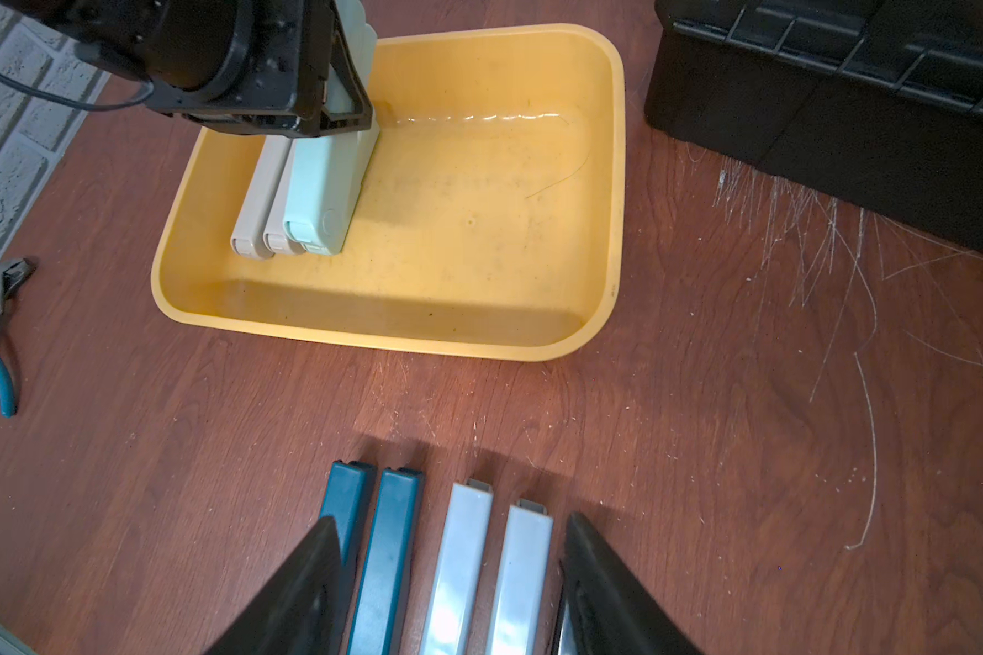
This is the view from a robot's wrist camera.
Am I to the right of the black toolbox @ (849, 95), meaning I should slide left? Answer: No.
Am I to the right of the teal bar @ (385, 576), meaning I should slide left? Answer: Yes.
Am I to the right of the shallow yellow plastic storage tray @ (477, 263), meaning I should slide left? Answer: No.
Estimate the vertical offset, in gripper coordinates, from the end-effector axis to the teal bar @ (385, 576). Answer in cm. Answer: 15.2 centimetres down.
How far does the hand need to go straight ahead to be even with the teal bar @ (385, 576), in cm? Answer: 8.4 centimetres.
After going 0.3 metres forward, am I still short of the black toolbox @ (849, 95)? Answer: No.
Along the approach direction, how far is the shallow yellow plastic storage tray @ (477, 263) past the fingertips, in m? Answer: 0.243 metres.
